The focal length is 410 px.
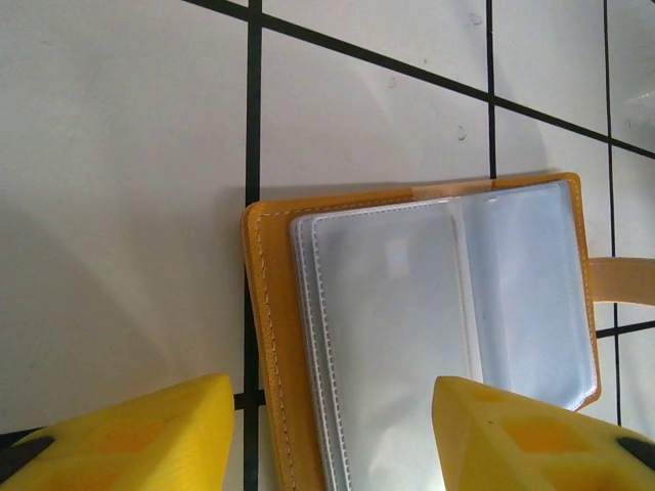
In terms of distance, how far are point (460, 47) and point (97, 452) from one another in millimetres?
163

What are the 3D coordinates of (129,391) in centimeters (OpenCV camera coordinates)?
(-4.3, 3.1, 8.8)

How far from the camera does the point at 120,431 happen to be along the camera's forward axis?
0.07 meters

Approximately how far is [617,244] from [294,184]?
19.2 centimetres

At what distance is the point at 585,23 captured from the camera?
0.665ft

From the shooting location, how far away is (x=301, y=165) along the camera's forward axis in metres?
0.11

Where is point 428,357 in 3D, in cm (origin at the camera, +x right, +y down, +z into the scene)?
(3.1, 3.3, 12.2)

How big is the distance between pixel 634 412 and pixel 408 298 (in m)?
0.18

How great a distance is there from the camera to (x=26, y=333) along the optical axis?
0.08 meters

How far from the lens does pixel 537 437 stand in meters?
0.07

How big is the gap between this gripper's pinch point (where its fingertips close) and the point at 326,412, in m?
0.01

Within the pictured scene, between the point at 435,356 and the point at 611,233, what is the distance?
149mm

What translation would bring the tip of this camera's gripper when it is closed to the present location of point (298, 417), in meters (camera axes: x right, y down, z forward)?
(-0.008, 0.009, 0.008)

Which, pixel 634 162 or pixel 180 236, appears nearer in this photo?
pixel 180 236

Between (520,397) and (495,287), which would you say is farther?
(495,287)

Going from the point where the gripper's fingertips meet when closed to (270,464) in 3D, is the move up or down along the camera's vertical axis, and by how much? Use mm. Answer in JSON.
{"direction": "down", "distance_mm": 22}

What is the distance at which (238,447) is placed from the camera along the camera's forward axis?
10.0 centimetres

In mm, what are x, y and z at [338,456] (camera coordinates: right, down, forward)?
(3, 53, 103)

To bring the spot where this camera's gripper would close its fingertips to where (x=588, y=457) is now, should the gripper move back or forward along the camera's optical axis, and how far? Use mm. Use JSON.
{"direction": "back", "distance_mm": 34}

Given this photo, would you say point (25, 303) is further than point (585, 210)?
No

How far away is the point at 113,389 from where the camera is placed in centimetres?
8.6

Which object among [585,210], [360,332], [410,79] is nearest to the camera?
[360,332]

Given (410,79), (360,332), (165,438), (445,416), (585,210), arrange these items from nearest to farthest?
(165,438) < (445,416) < (360,332) < (410,79) < (585,210)

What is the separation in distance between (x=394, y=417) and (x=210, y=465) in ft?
0.18

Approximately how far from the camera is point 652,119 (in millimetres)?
242

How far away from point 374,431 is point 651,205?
232 mm

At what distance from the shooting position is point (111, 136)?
0.09 m
